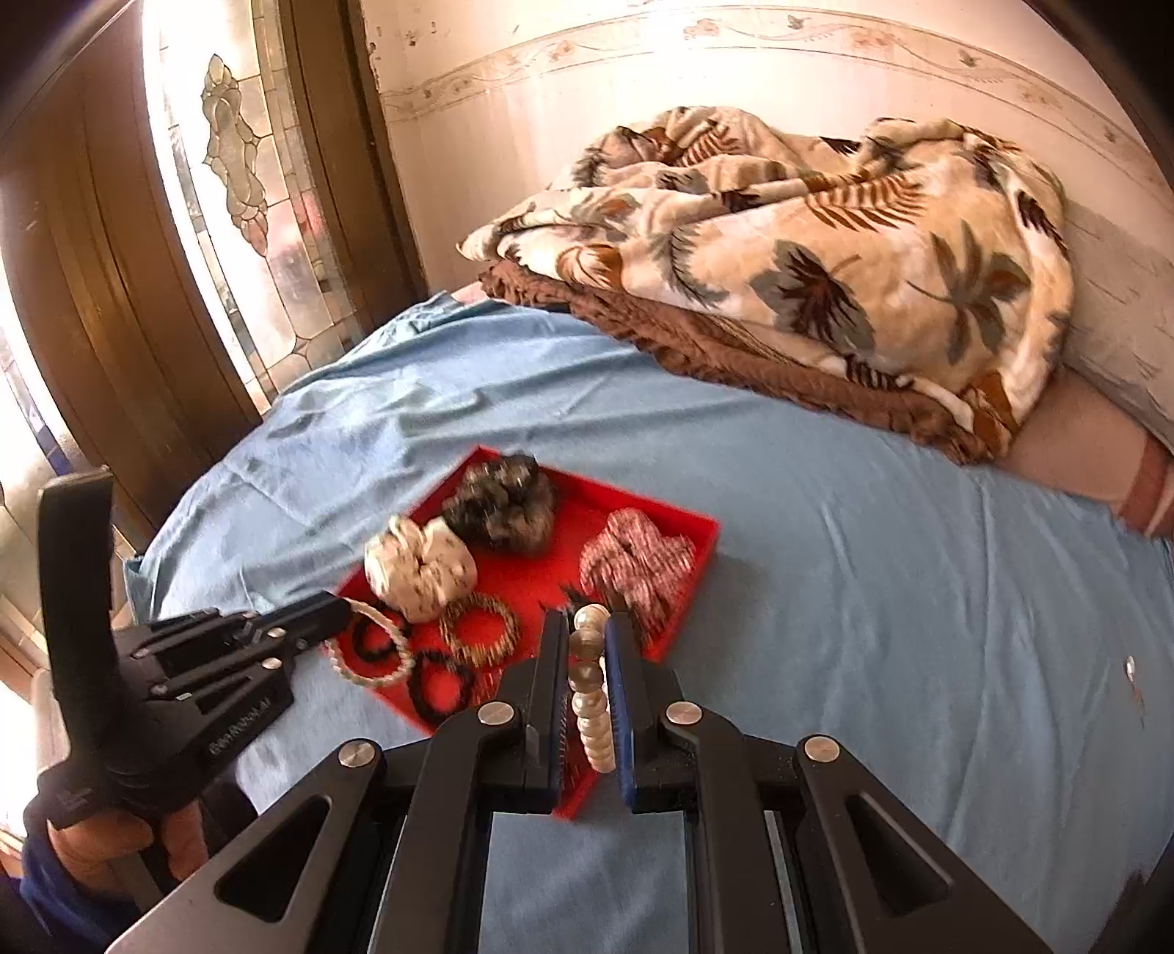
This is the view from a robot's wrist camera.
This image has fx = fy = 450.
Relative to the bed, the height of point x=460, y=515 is 1.7 in.
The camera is 11.3 in above the bed.
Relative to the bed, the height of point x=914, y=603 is 0.0 in.
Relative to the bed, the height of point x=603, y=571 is 1.0 in.
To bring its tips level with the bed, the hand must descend 6.6 in.
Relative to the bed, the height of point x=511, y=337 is 0.6 in.
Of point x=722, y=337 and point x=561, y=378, point x=722, y=337 is higher.
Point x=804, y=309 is 4.8 in above the bed.
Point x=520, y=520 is 1.2 in above the bed.
